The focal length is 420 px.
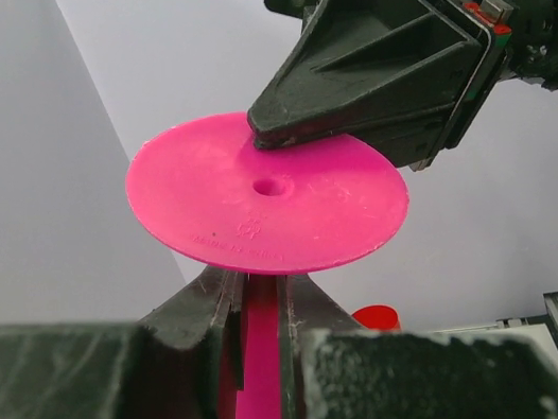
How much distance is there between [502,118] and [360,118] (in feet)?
2.160

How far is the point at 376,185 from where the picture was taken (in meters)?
0.116

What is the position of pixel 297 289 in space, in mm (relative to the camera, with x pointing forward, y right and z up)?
(98, 4, -19)

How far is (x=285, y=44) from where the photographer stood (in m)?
0.749

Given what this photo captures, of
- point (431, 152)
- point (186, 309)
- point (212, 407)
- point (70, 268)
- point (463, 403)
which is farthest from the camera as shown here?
point (70, 268)

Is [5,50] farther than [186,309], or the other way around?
[5,50]

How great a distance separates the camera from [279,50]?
0.757 metres

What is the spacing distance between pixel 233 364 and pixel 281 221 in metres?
0.043

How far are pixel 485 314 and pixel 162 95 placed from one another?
2.564ft

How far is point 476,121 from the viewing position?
27.50 inches

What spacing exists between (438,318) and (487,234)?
0.205 meters

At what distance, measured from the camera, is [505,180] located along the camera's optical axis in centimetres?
71.7

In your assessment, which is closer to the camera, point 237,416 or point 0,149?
point 237,416

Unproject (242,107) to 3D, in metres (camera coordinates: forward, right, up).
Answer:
(0.812, -0.071, 0.200)

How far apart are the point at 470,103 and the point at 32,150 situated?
73.8 cm

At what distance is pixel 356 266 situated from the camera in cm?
85.9

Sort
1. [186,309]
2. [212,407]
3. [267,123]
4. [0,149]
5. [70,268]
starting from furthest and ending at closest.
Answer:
1. [70,268]
2. [0,149]
3. [267,123]
4. [186,309]
5. [212,407]

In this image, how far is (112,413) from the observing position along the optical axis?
1.22 inches

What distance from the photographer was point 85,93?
84.4 centimetres

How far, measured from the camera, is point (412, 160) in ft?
0.564

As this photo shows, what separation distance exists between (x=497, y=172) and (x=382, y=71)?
26.25 inches

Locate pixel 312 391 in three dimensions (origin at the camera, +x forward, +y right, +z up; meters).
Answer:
(0.031, 0.003, -0.014)

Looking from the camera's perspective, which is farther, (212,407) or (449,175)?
(449,175)
